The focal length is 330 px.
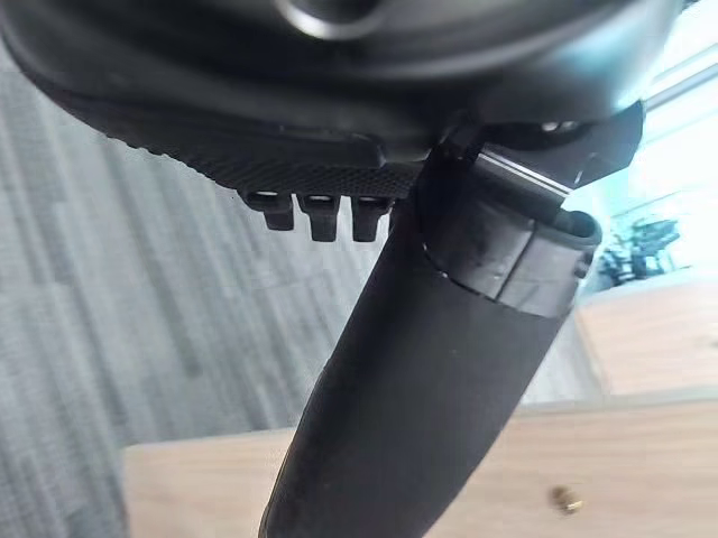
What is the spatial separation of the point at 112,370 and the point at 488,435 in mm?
689

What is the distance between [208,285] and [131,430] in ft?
0.988

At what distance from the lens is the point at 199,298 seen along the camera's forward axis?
0.710 meters

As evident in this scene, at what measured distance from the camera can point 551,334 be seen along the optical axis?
0.207ft

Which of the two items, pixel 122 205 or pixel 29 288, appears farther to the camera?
pixel 122 205

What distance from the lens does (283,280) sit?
87.3 centimetres

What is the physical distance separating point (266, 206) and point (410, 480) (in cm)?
9.9

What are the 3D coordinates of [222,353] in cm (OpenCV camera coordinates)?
(-31.6, 14.0, 70.7)

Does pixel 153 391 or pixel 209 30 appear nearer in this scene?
pixel 209 30

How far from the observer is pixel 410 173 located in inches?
2.64

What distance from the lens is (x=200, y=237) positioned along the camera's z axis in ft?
2.473

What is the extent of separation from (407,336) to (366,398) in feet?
0.050

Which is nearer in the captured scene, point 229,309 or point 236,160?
point 236,160

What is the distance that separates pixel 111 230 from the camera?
0.636m

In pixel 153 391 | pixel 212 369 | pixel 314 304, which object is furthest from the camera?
pixel 314 304

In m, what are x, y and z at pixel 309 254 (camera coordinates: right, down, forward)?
(-0.184, -0.092, 0.958)

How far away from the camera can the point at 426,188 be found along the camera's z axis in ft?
0.193

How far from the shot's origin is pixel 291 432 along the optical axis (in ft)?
0.716

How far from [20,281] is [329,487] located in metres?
0.705

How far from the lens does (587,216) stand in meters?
0.061

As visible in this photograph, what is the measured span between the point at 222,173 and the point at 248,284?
772mm

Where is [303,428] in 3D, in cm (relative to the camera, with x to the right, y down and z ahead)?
(-1.6, 3.3, 7.9)

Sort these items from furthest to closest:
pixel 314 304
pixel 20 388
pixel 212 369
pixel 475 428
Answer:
1. pixel 314 304
2. pixel 212 369
3. pixel 20 388
4. pixel 475 428
